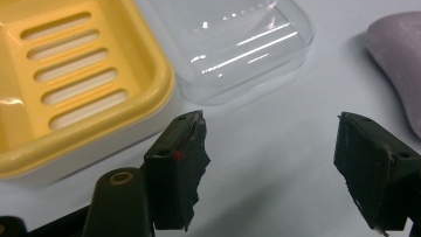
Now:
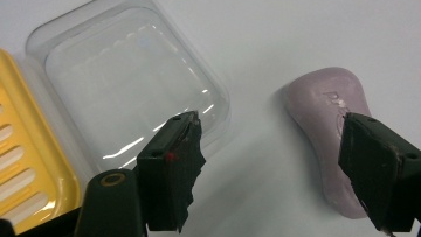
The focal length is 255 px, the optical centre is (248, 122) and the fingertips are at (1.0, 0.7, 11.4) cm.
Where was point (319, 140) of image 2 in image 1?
[401, 72]
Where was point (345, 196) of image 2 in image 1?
out of view
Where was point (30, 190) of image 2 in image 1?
[112, 86]
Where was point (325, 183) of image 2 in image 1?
[411, 111]
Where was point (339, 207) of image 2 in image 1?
out of view
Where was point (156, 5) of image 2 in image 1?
out of view
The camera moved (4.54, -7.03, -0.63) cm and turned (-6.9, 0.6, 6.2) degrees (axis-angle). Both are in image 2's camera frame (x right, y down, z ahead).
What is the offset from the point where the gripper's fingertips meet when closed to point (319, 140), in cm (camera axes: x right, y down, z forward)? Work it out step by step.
Match in image 1: (401, 72)
Lens distortion: small
With the camera's turn undone = (401, 72) rotated by (6.9, -0.6, -6.2) degrees = (395, 23)
Disparity in y = 23 - 140 = -117 px
Pixels from centre = 23 - 122 = -99 px
Depth = (focal length * move down - pixels from centre * move ahead) / disparity = (255 * (-7.03) - (-99) * (-0.63)) / (-117) = (-1792.65 - 62.37) / (-117) = -1855.02 / (-117) = 15.9 cm
Right of the camera = (x - centre x) * depth / focal length = (319 - 248) * 15.9 / 255 = 4.4 cm
Down from the camera = (y - centre y) * depth / focal length = (140 - 122) * 15.9 / 255 = 1.1 cm
From the fingertips = (right, down, depth) - fingertips = (4.4, 1.1, 15.9) - (1.0, 0.7, 11.4) = (3.4, 0.4, 4.5) cm
If I closed now, would that point be between the fingertips? no
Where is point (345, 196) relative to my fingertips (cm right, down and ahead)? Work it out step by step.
Match in image 1: out of view, so can't triangulate
Depth by eye ~ 14.0 cm
Right of the camera = (x - centre x) * depth / focal length = (345 - 248) * 14.0 / 255 = 5.3 cm
Down from the camera = (y - centre y) * depth / focal length = (196 - 122) * 14.0 / 255 = 4.1 cm
From the fingertips = (right, down, depth) - fingertips = (5.3, 4.1, 14.0) - (1.0, 0.7, 11.4) = (4.3, 3.4, 2.6) cm
If I closed now, would that point be between the fingertips? no
